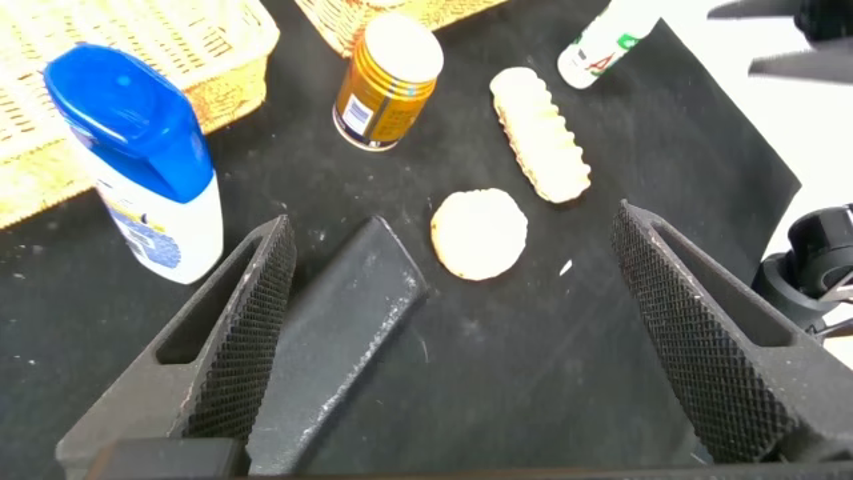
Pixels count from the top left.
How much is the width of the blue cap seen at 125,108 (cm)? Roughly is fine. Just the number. 4
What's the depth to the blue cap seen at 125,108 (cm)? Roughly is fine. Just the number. 14
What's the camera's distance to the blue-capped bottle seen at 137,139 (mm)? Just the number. 142
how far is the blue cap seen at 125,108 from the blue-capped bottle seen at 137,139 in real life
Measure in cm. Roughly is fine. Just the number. 1
